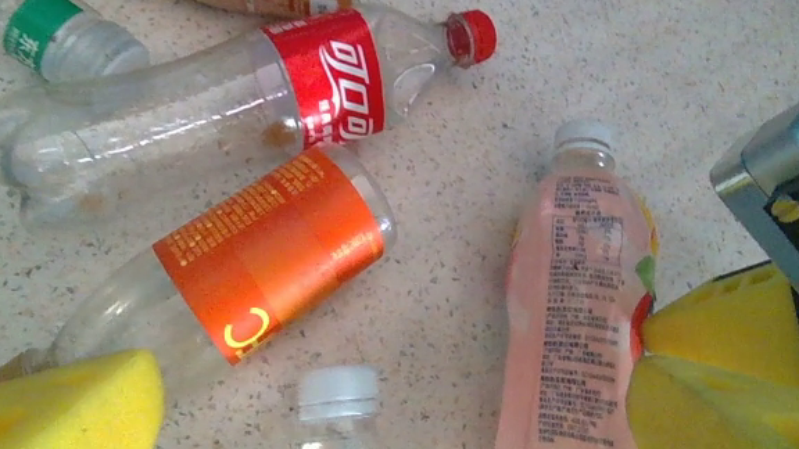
Input: If I want to set a napkin beside the pink bottle at column 573, row 324 on the side facing the orange-labelled bottle at column 268, row 255, which side of the pink bottle at column 573, row 324 is that in the image, left or right?
[A] left
[B] right
Output: A
Input: If the photo were a map with north at the top, would the orange-labelled bottle at column 268, row 255 be north of the green-labelled bottle at column 46, row 33?
[A] no
[B] yes
Output: A
Input: A horizontal line sweeps up the photo from the bottom edge. Which of the pink bottle at column 573, row 324 or the orange-labelled bottle at column 268, row 255 does it touch first?
[A] the pink bottle
[B] the orange-labelled bottle
Output: A
Input: To move the view from the orange-labelled bottle at column 268, row 255 over to the green-labelled bottle at column 46, row 33, should the frame pan right or left?
[A] left
[B] right
Output: A
Input: If the pink bottle at column 573, row 324 tows the green-labelled bottle at column 46, row 33 behind it, which way is the pair heading in the image, left or right?
[A] right
[B] left
Output: A
Input: If you rotated this photo by 180 degrees, would the green-labelled bottle at column 46, row 33 be the lower of the two, compared with the pink bottle at column 573, row 324?
[A] no
[B] yes
Output: B
